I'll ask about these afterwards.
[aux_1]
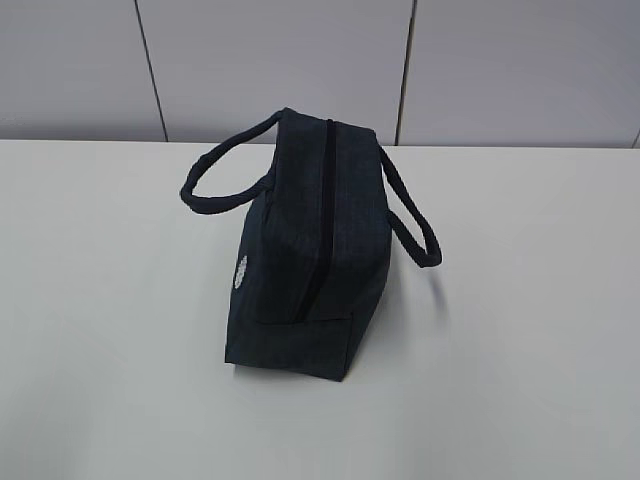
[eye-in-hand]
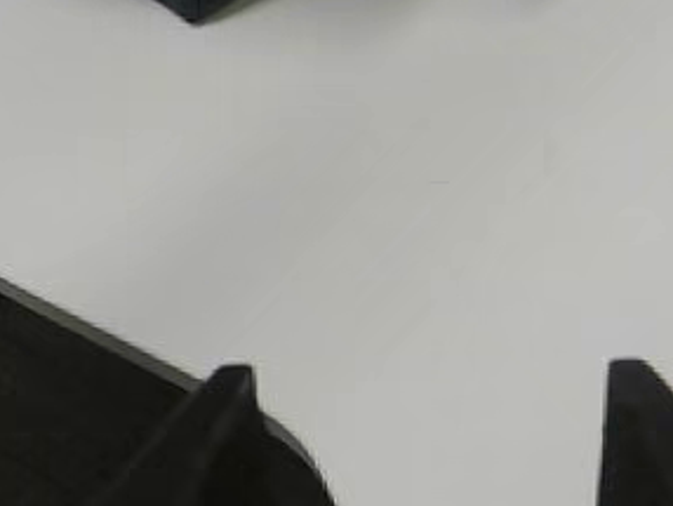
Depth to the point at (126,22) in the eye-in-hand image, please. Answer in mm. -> It's roughly 452 mm from the lens.
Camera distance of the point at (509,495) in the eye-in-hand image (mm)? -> Somewhere near 336 mm.
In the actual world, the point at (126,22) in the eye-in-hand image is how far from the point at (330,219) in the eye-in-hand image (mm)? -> It comes to 125 mm.
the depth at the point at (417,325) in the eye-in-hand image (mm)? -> Estimated at 369 mm.
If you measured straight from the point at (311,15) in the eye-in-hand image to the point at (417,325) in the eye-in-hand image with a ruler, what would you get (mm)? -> They're about 142 mm apart.
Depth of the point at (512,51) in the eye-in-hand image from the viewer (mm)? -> Around 423 mm.
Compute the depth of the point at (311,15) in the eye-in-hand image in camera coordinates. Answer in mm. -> Roughly 444 mm from the viewpoint.
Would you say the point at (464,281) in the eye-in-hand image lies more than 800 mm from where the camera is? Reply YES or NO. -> NO.
